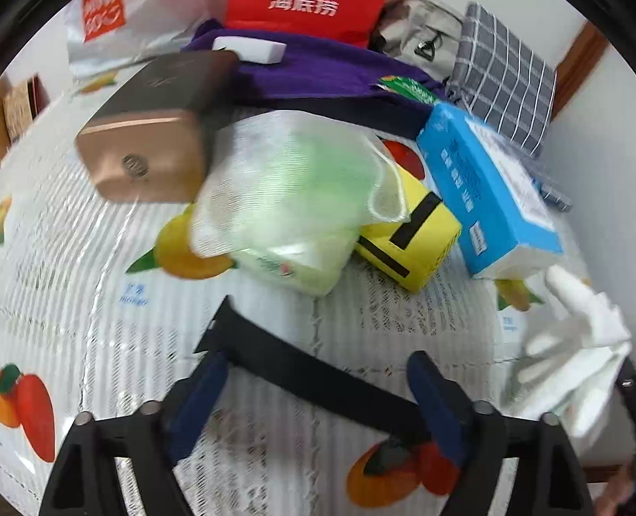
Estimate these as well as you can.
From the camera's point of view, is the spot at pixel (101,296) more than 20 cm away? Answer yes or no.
no
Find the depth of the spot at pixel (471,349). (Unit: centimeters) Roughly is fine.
roughly 15 cm
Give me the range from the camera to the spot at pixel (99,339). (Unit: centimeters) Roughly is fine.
roughly 10 cm
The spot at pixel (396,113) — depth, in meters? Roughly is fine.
roughly 0.22 m
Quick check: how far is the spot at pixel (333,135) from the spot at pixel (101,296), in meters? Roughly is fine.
roughly 0.16 m
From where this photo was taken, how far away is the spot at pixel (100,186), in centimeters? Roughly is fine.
roughly 12 cm
